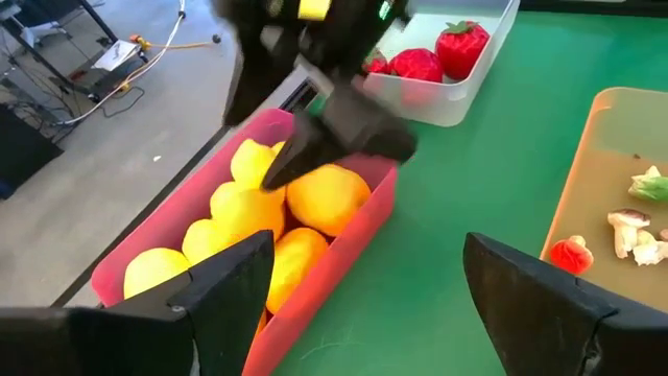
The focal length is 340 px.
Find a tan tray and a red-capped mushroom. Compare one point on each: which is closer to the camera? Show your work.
Tan tray: pixel (622, 146), depth ≈ 31.3 cm
Red-capped mushroom: pixel (571, 257), depth ≈ 26.0 cm
Compare the depths: 26.0 < 31.3
Closer to the camera: red-capped mushroom
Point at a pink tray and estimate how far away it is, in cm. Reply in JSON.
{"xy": [184, 208], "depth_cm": 36.2}
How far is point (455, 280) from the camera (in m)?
0.296
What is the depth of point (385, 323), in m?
0.291
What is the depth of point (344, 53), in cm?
20.6
